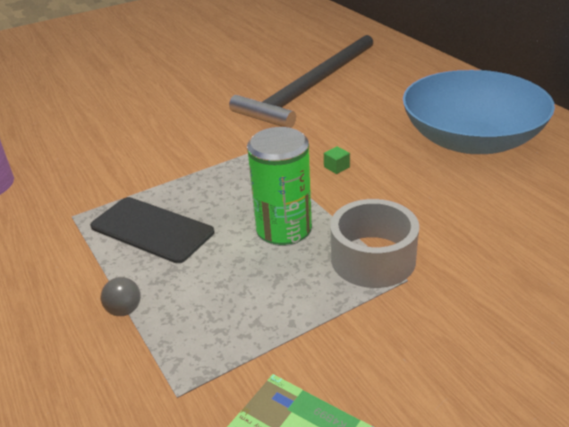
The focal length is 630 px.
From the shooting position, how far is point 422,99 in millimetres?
923

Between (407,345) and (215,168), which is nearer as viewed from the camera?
(407,345)

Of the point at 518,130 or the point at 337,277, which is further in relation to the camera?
the point at 518,130

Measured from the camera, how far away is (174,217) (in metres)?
0.760

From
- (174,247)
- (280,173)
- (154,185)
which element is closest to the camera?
(280,173)

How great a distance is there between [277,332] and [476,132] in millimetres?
460

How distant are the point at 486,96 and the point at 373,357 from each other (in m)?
0.514

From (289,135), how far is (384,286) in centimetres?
18.8

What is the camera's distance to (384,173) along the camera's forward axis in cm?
83.1

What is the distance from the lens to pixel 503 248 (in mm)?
696

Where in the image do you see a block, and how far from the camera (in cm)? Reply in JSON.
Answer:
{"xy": [336, 159], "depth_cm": 81.9}

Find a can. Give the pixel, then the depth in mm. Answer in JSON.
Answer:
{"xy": [280, 185], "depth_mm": 664}

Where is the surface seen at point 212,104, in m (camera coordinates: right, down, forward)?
(-0.117, -0.177, 1.022)

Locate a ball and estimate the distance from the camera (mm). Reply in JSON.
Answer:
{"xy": [120, 296], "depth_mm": 618}

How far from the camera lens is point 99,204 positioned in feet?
2.657

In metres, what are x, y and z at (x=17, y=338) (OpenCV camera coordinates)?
(-0.267, 0.125, 0.628)

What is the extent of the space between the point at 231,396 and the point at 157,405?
0.066 meters

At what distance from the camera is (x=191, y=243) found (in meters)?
0.718

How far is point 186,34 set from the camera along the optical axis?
4.212 ft

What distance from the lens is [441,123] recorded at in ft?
3.007
